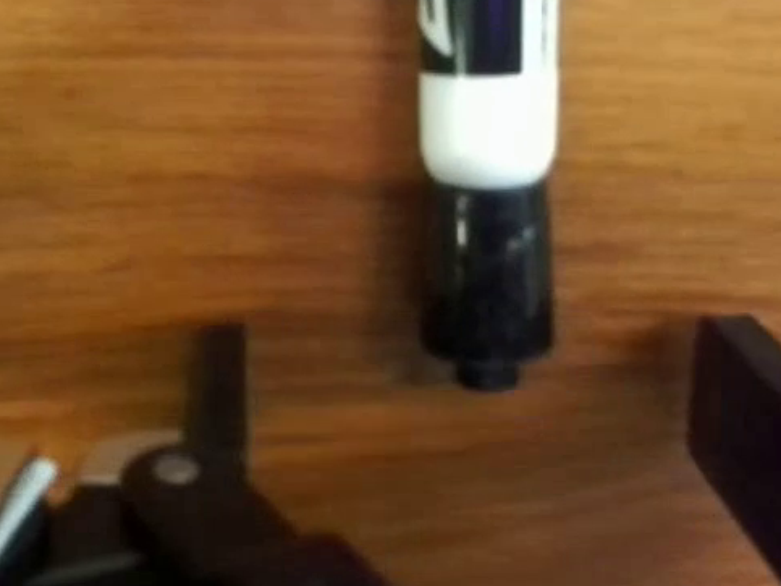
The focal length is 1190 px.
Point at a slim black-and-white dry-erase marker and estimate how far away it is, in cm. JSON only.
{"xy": [490, 12], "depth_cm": 15.4}
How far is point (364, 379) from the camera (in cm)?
18.4
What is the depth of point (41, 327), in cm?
18.1
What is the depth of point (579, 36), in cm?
17.2
